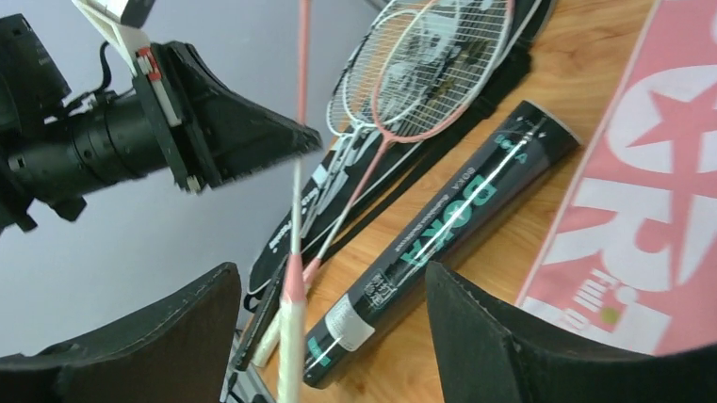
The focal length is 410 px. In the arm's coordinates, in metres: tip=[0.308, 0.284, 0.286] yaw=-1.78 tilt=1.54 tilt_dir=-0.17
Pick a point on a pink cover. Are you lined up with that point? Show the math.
Pink cover: pixel (633, 279)
Going straight down, the gripper lands at: (605, 391)
Offset right in the image ≈ 0.047 m
Offset up in the image ≈ 0.067 m
Image right, in the arm's axes = (cos(yaw), sin(yaw)) = (cos(-1.78), sin(-1.78)) = (-0.208, -0.978)
Image up, in the arm's axes = (-sin(yaw), cos(yaw)) = (0.978, -0.208)
Move = offset right × image right + offset up × image up = 0.047 × (-0.208, -0.978) + 0.067 × (0.978, -0.208) = (0.056, -0.060) m
New position = tip + move = (0.308, 0.284) + (0.056, -0.060) = (0.364, 0.224) m
Length of the move = √(0.056² + (-0.060)²) = 0.082 m
Lined up (within 0.02 m)? 0.082 ≥ 0.02, so no
